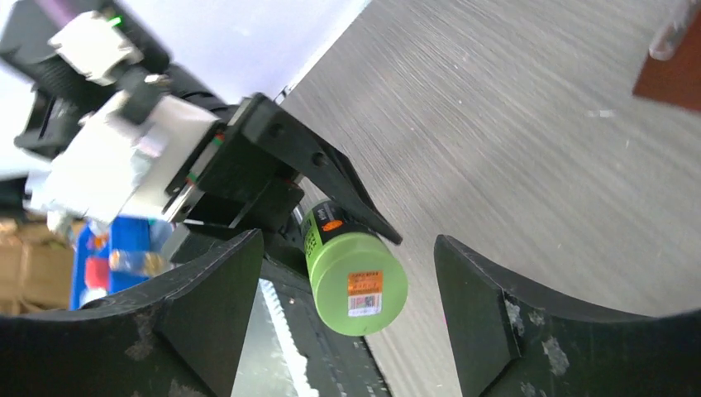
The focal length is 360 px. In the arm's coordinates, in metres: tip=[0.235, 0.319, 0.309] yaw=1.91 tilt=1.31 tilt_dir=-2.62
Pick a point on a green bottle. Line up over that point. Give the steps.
Green bottle: pixel (359, 281)
Spot straight below the gripper: (511, 298)
Error right in the picture ≈ -0.019 m
Error up in the picture ≈ -0.011 m (as if seen from straight overhead; perspective puts the point's pixel above the landing spot)
Picture right, in the arm's axes = (cos(yaw), sin(yaw)) = (cos(1.91), sin(1.91)) = (-0.333, 0.943)
Picture up, in the arm's axes = (-sin(yaw), cos(yaw)) = (-0.943, -0.333)
Move = error right × picture right + error up × picture up = -0.019 × (-0.333, 0.943) + (-0.011) × (-0.943, -0.333) = (0.017, -0.014) m
Target = tip + move = (0.235, 0.319) + (0.017, -0.014) = (0.252, 0.305) m
Distance to move = √(0.017² + (-0.014)²) = 0.022 m
Lined up before the move (within 0.02 m)? 0.022 ≥ 0.02, so no
